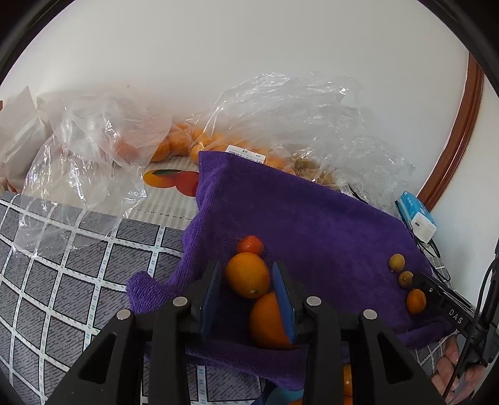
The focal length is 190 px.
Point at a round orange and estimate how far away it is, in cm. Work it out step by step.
Position in the image: (246, 273)
Edges: (231, 287), (265, 264)
Size in pixels = √((265 − 231)² + (287 − 264)²) = 41 px
True size ≈ 2.8 cm
Distance = focal length × true size ÷ size in pixels = 190 × 2.8 ÷ 41 = 13.0 cm
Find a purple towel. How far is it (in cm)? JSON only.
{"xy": [335, 242], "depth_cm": 22.0}
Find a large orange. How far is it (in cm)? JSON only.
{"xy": [265, 321], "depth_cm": 9.8}
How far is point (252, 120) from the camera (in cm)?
27.4
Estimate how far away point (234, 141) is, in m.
0.27
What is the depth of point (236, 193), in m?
0.20
